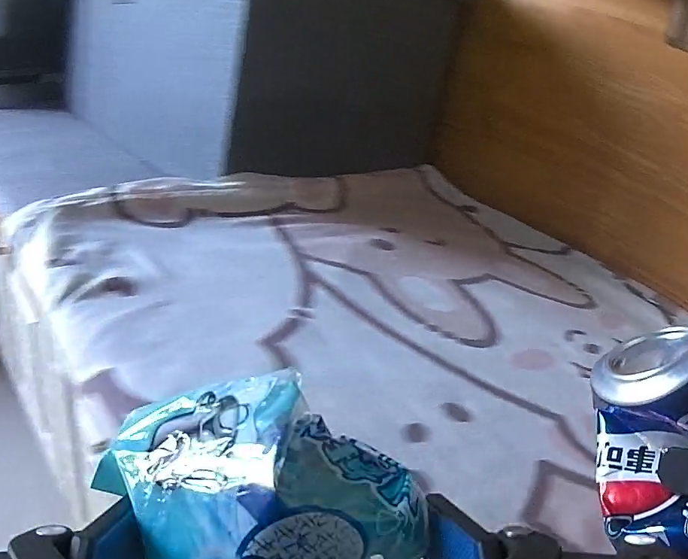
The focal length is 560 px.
Prompt: So how far away from us is the surface at column 578, row 471 in this picture? Measure in meters. Just the number.
Response: 0.33

Prompt: Need depth of the surface at column 559, row 38 from the camera. Measure in meters. Just the number.
Response: 0.66

Prompt: Find the distance between the surface at column 347, row 338 and the camera. Measure in meters. Just the number.
Response: 0.41

Prompt: Would the surface at column 355, row 76 be more than 0.5 m from the camera in this shot?
Response: Yes

Prompt: Please report the distance between the lens and the surface at column 107, row 231. Measure in meters. Just the number.
Response: 0.47

Prompt: distance from camera to the surface at column 444, row 65? Measure in meters. Just the number.
Response: 0.76

Prompt: Measure how far the surface at column 355, row 76 and the surface at column 559, row 38 are from each other. Measure in meters. Just the number.
Response: 0.28

Prompt: What's the z-distance of the surface at column 331, row 239 from the camera? Measure in meters. Just the number.
Response: 0.58

